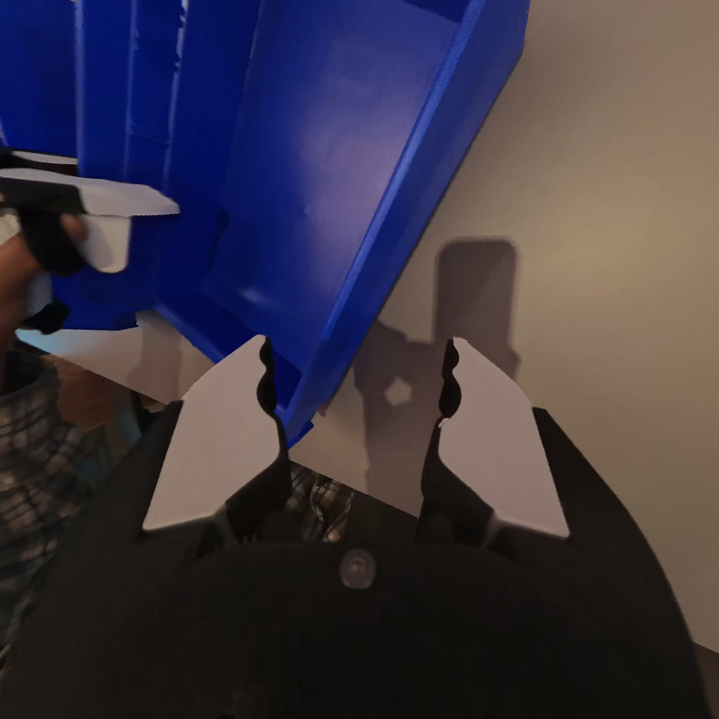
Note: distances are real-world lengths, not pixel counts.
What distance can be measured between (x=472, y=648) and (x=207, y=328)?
0.986 ft

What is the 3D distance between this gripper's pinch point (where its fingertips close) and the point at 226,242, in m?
0.224

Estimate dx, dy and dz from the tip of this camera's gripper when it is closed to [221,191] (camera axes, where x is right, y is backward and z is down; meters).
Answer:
(-0.126, -0.132, -0.144)

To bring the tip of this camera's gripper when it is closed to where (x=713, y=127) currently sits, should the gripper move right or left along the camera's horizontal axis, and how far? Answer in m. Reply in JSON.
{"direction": "right", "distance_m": 0.162}

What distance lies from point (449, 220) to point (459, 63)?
0.337 feet

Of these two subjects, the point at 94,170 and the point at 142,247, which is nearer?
the point at 94,170

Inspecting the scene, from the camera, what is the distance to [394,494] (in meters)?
0.287

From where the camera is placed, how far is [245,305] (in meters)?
0.304

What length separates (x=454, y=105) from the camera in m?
0.117

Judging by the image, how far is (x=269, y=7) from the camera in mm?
213

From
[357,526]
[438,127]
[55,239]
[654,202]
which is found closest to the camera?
[438,127]

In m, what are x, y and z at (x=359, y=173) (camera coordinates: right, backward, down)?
(0.000, -0.218, -0.134)

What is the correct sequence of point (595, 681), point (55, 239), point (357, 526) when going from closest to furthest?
point (595, 681) < point (55, 239) < point (357, 526)

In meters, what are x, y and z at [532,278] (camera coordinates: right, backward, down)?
(0.107, -0.187, -0.050)

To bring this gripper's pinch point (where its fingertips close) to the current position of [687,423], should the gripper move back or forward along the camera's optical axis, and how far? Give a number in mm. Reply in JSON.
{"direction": "forward", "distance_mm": 28}

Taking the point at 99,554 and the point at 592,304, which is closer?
the point at 99,554

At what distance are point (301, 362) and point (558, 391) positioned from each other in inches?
8.16

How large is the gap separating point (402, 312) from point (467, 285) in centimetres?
5.1

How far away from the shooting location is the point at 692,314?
0.158 meters

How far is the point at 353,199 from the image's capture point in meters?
0.225

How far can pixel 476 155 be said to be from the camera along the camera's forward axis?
18.2cm

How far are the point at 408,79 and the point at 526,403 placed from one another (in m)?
0.211

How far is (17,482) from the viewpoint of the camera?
0.861 feet

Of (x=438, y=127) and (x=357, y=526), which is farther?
(x=357, y=526)

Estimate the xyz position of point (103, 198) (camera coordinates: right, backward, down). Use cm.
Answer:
(-15.9, -18.8, -10.0)

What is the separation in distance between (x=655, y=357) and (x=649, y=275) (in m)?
0.046

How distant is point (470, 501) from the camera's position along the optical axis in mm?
64
